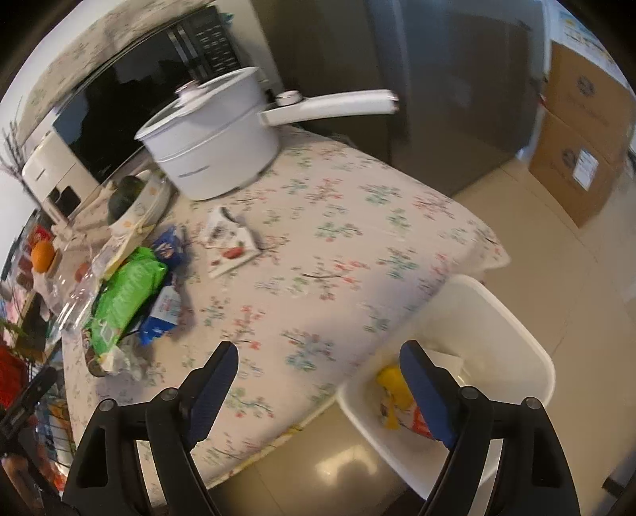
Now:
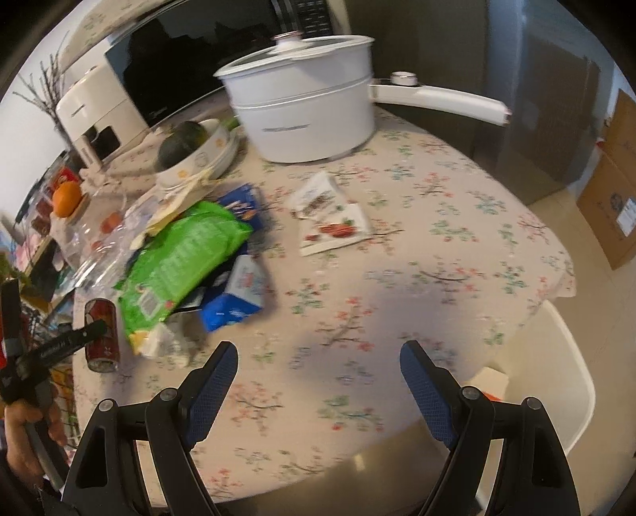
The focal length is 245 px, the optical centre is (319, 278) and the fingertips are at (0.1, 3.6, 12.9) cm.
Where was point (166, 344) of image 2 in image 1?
[120, 361]
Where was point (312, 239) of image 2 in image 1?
[216, 264]
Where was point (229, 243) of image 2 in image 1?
[154, 279]
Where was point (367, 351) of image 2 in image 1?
[256, 349]
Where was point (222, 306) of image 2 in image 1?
[147, 326]
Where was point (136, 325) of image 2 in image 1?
[100, 350]
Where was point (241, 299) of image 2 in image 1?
[161, 320]
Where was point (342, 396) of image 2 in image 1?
[240, 389]
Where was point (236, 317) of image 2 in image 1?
[158, 333]
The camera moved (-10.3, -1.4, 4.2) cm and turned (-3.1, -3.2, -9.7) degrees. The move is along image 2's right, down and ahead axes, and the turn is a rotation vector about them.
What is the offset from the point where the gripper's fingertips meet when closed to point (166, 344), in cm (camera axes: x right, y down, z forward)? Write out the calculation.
Same point in image 1: (120, 361)
Lens distortion: too large to triangulate
Depth ≈ 18.9 cm
Right of the camera ≈ -14.1 cm
Down from the camera ≈ 6.0 cm
From the fingertips = (right, down, depth) - fingertips = (-14.1, 6.0, 18.9) - (0.1, 3.6, 12.9) = (-14.2, 2.4, 6.0) cm
Would closing now pinch that exact spot? no
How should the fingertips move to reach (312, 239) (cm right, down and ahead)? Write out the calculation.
Same point in image 1: (216, 264)
Lens distortion: too large to triangulate
Depth ≈ 26.1 cm
Right of the camera = (x - centre x) * depth / focal length = (312 - 319) * 26.1 / 245 = -0.7 cm
Down from the camera = (y - centre y) * depth / focal length = (239 - 278) * 26.1 / 245 = -4.2 cm
From the fingertips = (right, down, depth) - fingertips = (-0.7, -4.2, 26.1) - (0.1, 3.6, 12.9) = (-0.8, -7.8, 13.2) cm
Would closing now pinch that exact spot? no
